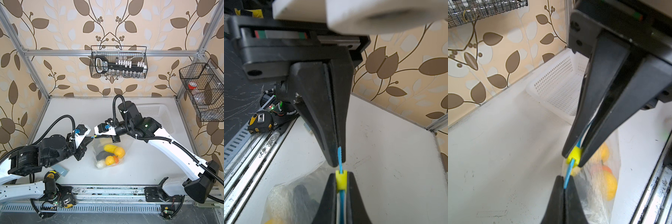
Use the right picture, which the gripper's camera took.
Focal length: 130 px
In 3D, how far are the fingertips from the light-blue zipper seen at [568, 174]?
1.4 cm

